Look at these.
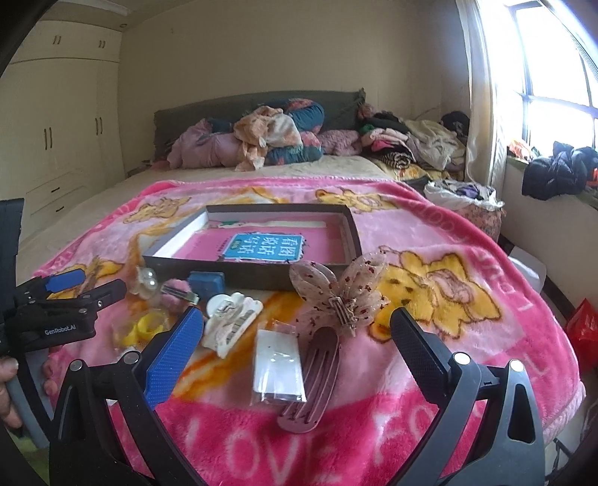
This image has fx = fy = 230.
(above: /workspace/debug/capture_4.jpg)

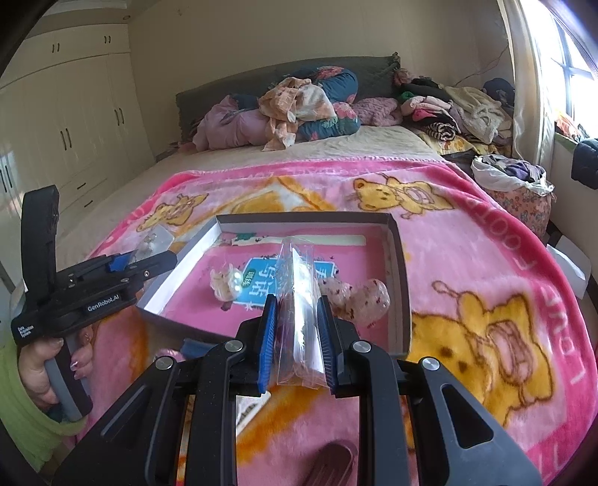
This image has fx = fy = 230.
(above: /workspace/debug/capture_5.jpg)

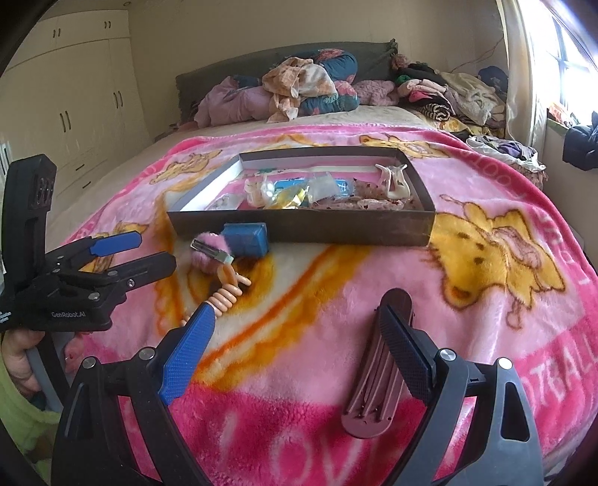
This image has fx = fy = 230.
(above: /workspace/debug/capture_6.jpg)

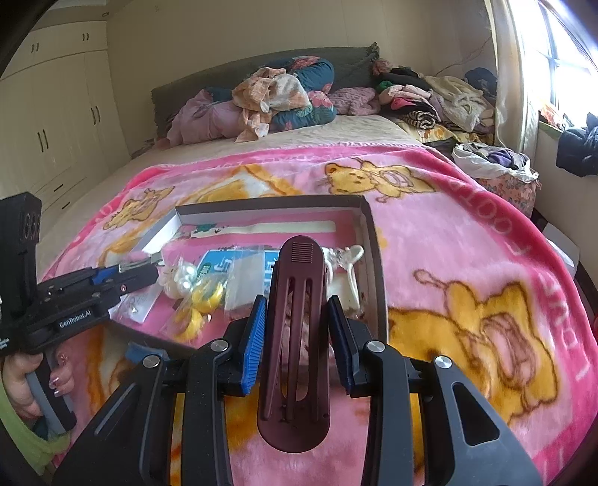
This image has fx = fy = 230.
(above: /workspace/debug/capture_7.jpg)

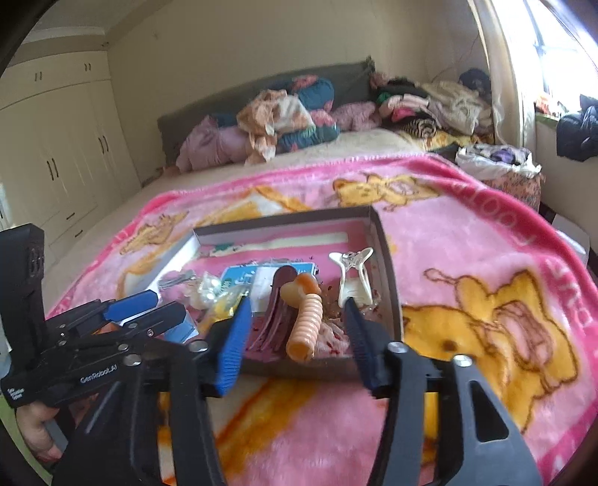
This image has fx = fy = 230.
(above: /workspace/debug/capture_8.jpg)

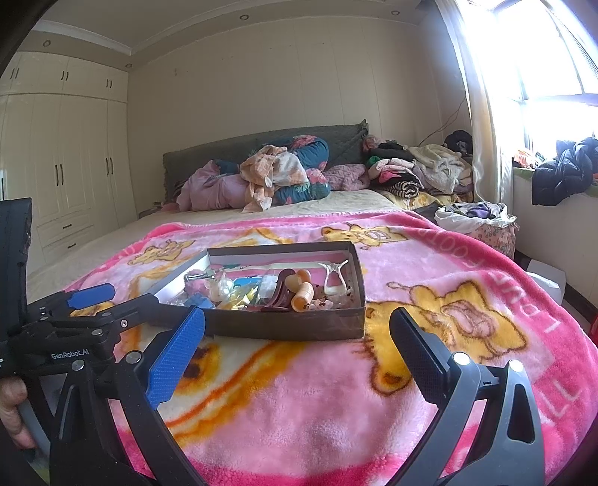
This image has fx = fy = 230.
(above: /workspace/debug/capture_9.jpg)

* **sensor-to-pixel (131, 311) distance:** 12 centimeters
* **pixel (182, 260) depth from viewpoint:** 52 centimeters
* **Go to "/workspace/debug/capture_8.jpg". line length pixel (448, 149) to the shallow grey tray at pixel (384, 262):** 140 centimeters
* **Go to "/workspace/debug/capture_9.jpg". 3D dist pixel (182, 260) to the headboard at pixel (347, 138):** 190 centimeters
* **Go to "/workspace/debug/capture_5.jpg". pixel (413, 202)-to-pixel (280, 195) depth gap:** 10 centimeters
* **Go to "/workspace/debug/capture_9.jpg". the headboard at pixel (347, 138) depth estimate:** 193 centimeters
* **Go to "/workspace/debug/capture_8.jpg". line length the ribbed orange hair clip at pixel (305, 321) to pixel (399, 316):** 7 centimeters
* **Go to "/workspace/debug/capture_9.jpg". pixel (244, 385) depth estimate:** 18 centimeters
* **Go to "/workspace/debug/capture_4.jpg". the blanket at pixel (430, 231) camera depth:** 41 centimeters
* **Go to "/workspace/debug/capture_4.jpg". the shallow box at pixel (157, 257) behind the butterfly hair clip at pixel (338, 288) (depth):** 7 centimeters
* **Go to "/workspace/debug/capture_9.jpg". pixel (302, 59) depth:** 184 centimeters
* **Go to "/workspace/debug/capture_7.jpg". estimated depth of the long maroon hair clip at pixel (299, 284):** 12 centimeters
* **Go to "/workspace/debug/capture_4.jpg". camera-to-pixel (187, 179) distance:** 109 centimeters
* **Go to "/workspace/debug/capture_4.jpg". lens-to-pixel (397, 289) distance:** 26 centimeters
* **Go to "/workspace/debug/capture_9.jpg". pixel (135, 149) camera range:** 224 centimeters
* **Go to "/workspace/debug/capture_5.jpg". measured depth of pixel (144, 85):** 181 centimeters
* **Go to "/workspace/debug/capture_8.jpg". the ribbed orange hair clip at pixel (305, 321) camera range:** 15 centimeters
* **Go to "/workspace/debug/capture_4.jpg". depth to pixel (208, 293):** 25 centimeters
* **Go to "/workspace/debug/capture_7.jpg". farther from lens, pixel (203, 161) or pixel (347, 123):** pixel (347, 123)
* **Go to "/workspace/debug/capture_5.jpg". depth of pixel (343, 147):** 88 centimeters
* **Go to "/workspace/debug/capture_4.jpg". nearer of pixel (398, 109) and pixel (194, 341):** pixel (194, 341)
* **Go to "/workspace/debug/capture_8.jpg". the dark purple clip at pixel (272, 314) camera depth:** 18 centimeters
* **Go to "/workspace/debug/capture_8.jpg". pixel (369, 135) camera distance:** 114 centimeters
